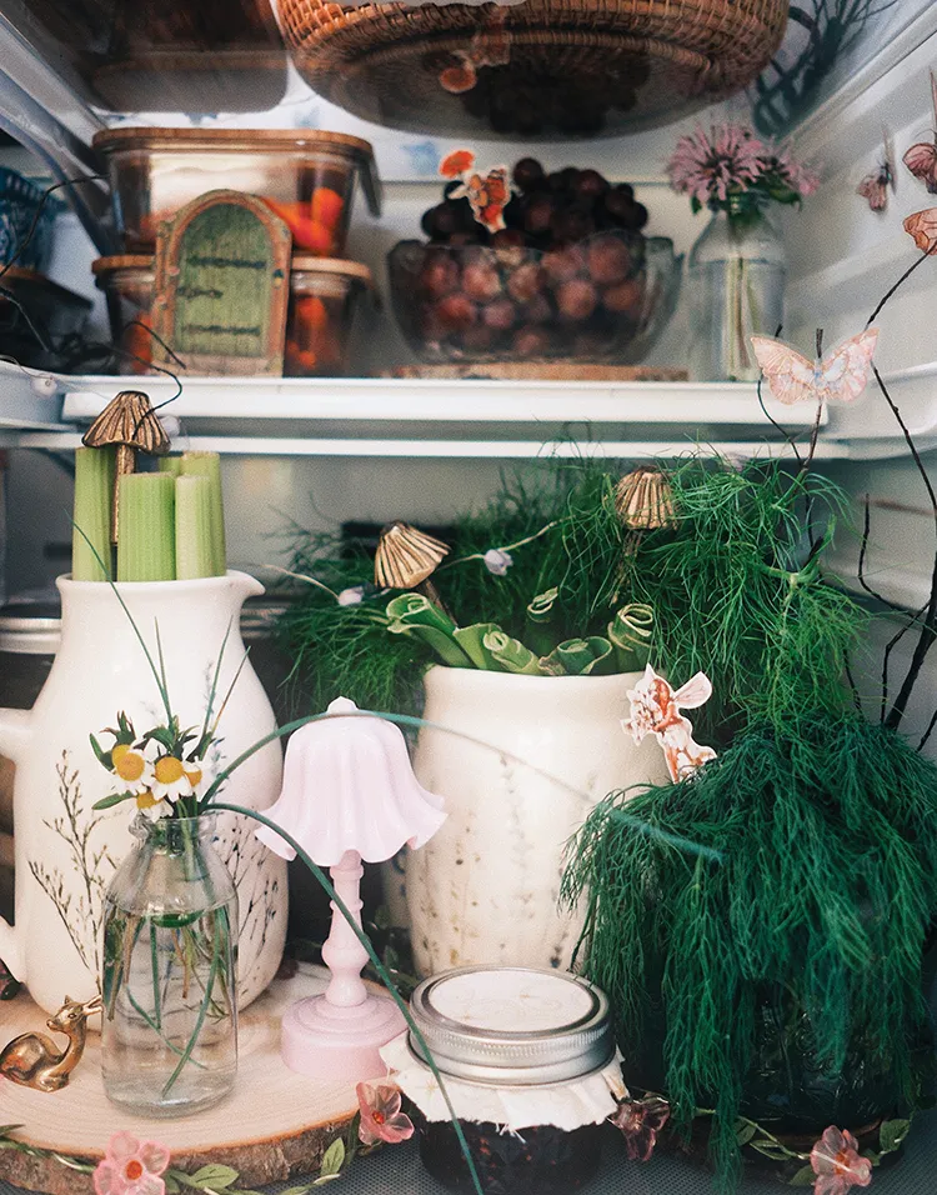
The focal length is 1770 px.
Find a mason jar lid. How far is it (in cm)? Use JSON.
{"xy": [511, 1024], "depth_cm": 70.4}
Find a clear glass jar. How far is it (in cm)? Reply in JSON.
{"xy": [169, 971], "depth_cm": 72.5}
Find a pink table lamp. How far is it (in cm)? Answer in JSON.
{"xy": [342, 833], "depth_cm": 74.7}
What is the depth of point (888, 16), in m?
0.824
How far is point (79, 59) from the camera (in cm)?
88.0
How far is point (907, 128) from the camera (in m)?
0.836
